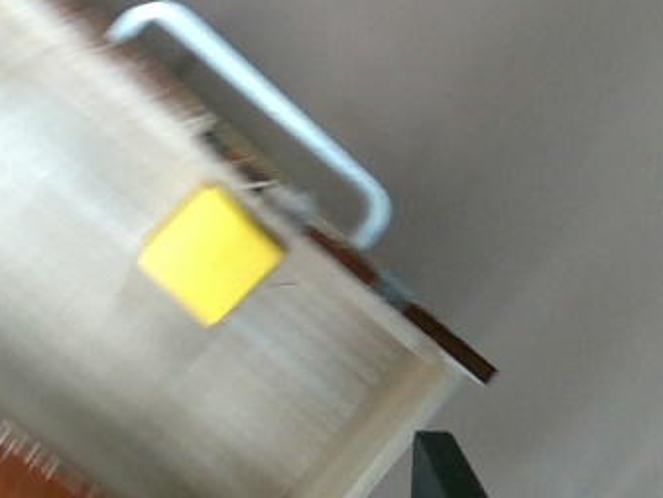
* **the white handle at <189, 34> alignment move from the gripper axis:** left 0.017 m, up 0.108 m
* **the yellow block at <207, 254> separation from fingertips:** 0.206 m
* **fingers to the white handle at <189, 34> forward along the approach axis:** 0.264 m
